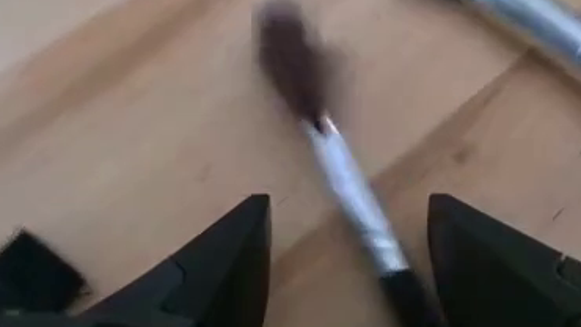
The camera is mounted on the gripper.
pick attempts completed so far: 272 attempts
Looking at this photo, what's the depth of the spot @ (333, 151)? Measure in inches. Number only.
4.6
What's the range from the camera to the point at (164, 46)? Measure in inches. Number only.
5.3
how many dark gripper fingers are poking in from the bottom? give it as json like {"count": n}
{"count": 2}
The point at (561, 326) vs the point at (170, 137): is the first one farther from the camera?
no
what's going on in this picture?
a gripper's two black fingers are open over a wooden surface, on either side of a blurry paintbrush with dark bristles and a silver ferrule.
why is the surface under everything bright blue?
it isn't blue, it's light brown wood
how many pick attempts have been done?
272 attempts
